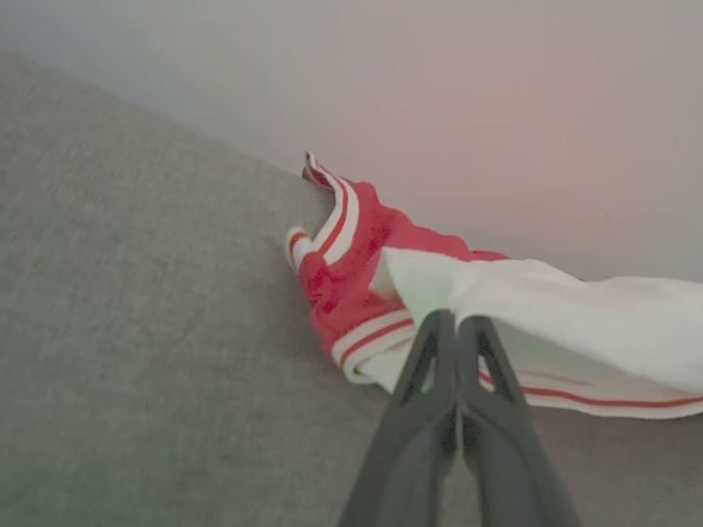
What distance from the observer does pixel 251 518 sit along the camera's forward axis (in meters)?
0.17

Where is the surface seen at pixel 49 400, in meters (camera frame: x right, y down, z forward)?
(-0.084, 0.039, 0.164)

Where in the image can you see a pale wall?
(581, 37)

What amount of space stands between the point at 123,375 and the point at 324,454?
71 mm

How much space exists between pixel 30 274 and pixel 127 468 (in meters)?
0.07

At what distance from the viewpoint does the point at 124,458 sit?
16.2 centimetres

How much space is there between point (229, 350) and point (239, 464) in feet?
0.14

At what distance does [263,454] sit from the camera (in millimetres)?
180

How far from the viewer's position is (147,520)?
153 millimetres

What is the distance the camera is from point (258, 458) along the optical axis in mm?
178

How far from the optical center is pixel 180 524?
0.16 meters

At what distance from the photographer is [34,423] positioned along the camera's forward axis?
15.9 centimetres

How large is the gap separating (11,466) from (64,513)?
0.72 inches

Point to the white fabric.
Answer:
(634,326)

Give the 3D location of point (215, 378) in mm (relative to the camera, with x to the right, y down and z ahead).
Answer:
(-46, 40, 192)

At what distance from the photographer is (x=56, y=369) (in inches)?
6.74
